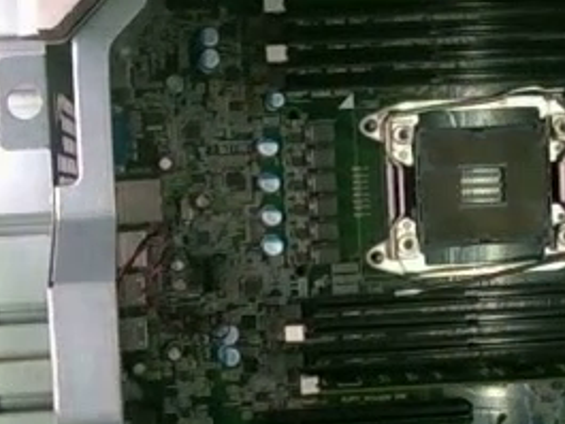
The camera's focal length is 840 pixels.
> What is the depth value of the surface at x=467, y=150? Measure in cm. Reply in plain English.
About 36.7cm.
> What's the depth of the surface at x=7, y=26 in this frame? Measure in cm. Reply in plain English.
Approximately 36.1cm.
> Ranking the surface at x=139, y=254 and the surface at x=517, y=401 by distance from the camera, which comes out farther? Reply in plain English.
The surface at x=517, y=401 lies farther out.
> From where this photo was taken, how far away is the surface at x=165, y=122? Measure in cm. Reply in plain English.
Depth: 35.2cm.
